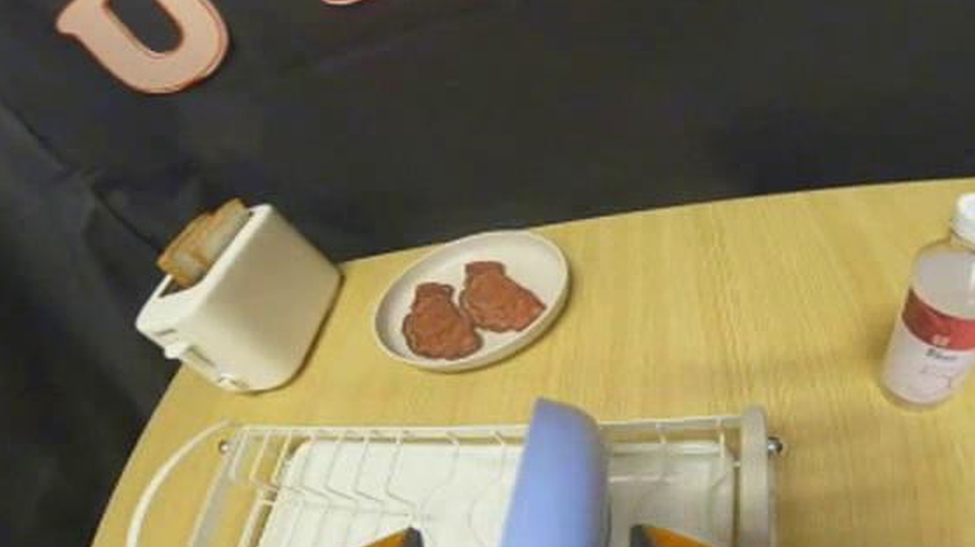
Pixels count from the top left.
Q1. Set the gripper width for the plate at pixel x=530, y=258: how wide is it in inches? Digits only.
A1. 7.5

